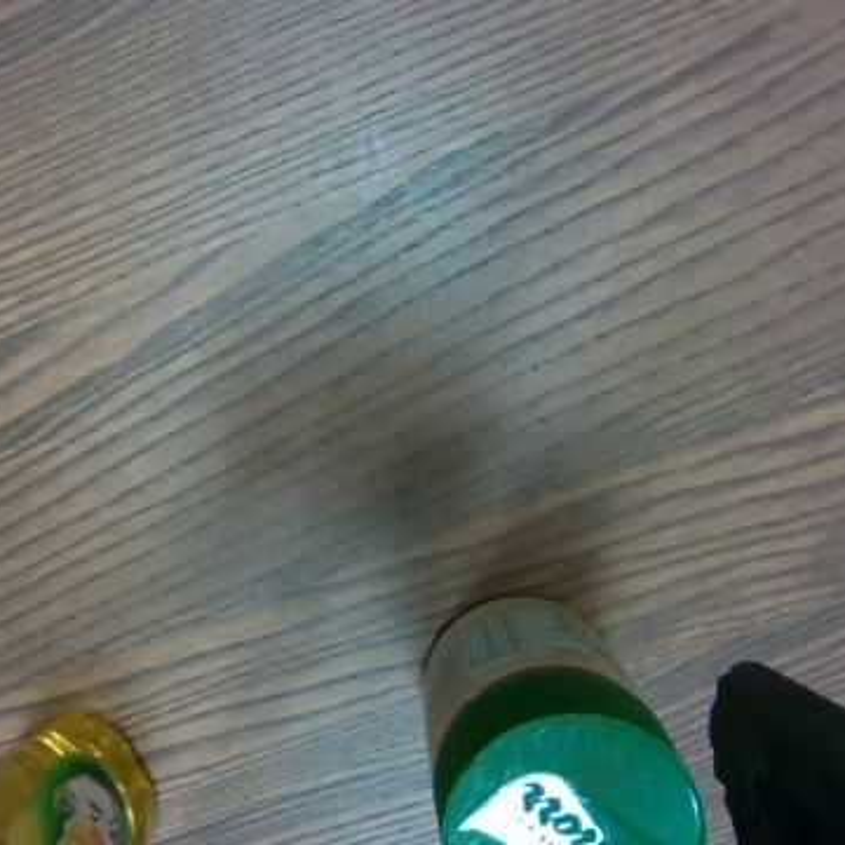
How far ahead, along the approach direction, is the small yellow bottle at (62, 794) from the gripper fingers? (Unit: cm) 9.3 centimeters
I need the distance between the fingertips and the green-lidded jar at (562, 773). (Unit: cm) 11.1 centimeters
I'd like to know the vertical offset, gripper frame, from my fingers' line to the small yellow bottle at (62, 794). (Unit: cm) down by 13.3 centimeters
